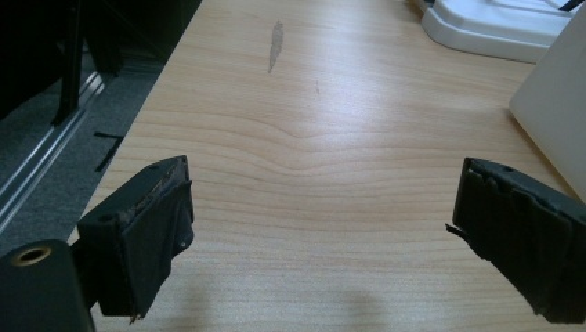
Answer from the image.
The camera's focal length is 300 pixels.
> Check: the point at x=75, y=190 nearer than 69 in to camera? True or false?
true
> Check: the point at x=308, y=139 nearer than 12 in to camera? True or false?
true
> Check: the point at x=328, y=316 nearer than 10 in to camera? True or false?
true
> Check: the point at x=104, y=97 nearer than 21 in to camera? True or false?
false
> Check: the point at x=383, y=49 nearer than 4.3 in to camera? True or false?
false
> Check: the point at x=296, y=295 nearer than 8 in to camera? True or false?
true
